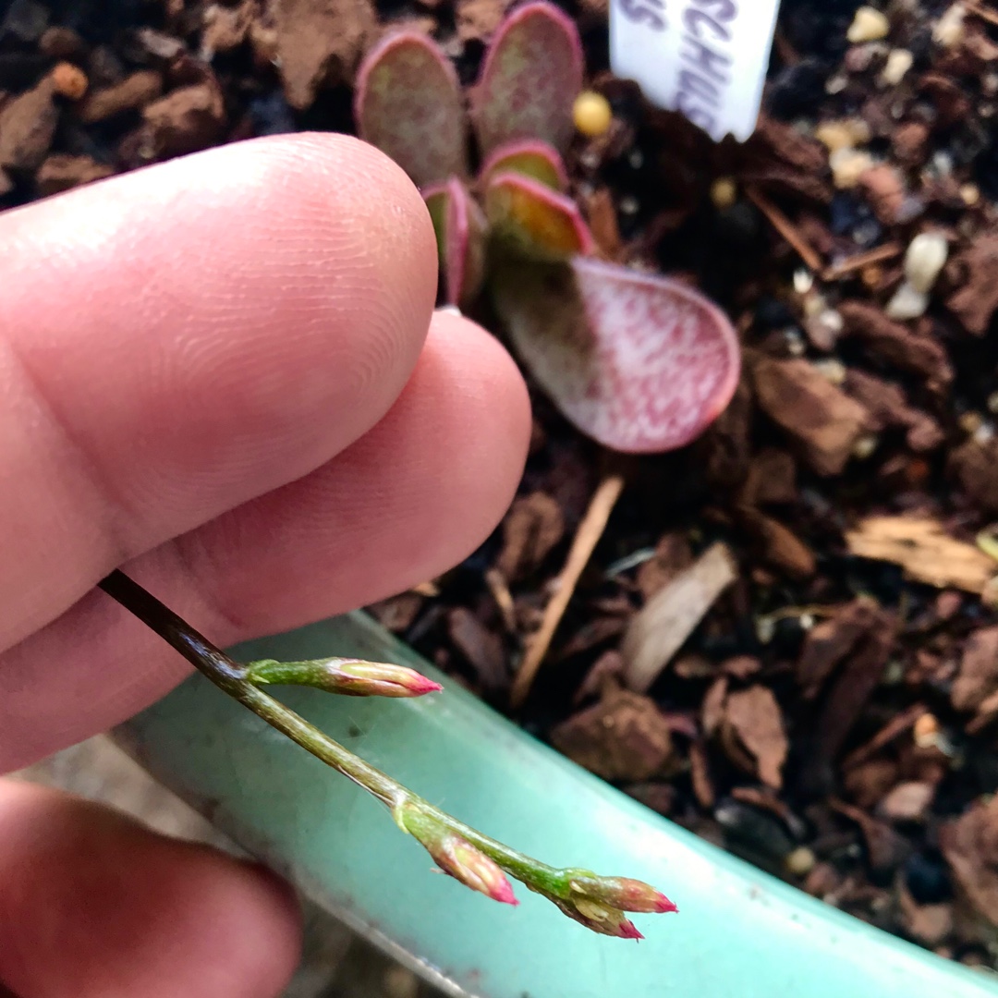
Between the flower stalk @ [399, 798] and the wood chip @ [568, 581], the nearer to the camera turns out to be the flower stalk.
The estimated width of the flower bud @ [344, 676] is 0.2 cm.
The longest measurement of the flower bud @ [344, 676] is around 1.2 cm.
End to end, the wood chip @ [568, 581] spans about 2.3 cm.
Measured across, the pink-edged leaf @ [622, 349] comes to 1.5 cm.
